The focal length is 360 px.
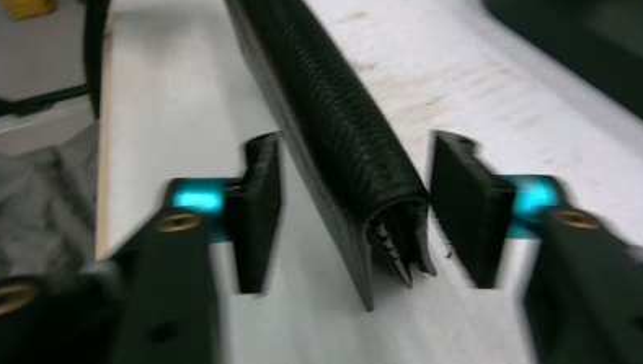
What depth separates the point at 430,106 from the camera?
0.220 m

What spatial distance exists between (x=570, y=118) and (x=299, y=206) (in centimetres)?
16.4

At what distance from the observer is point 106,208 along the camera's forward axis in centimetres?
19.9

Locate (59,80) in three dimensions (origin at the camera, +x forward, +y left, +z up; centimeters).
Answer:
(150.3, 110.7, 42.8)

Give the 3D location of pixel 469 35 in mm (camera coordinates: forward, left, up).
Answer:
(264, -111, 111)

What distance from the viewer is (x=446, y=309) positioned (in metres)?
0.144

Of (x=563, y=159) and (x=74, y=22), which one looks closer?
(x=563, y=159)

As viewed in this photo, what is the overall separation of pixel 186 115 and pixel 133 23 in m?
0.165

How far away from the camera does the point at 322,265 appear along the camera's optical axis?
0.162 m

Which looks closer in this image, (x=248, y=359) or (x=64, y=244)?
(x=248, y=359)

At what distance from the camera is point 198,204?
7.8 cm

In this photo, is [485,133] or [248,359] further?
[485,133]

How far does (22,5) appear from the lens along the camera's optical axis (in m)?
1.788

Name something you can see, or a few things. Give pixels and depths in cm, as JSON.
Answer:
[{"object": "case", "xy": [325, 106], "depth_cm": 11.1}]

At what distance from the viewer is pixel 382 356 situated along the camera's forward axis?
0.447 ft

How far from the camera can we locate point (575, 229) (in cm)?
6.6

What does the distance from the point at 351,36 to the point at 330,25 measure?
0.090 feet
